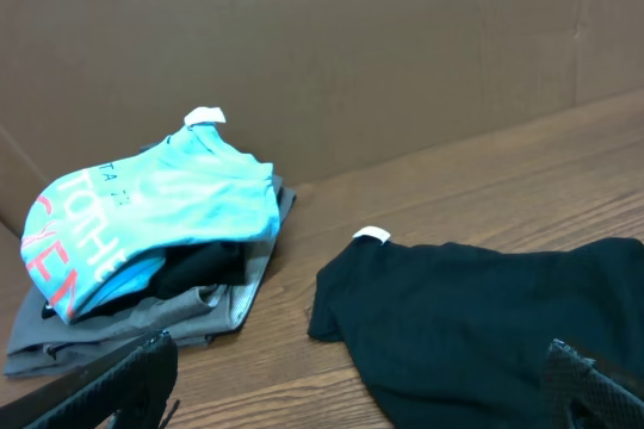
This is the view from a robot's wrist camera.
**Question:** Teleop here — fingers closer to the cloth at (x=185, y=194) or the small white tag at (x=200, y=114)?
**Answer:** The cloth

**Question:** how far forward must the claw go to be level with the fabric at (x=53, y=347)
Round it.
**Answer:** 20 centimeters

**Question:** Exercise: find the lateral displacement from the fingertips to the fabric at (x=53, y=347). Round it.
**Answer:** Left 29 centimeters

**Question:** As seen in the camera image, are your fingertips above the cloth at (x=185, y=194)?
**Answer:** No

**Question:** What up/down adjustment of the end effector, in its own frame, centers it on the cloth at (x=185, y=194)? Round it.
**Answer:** Down 8 centimeters

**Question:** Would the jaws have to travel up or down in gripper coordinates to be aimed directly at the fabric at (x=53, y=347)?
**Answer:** Down

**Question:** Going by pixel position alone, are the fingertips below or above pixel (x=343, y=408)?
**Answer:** Above

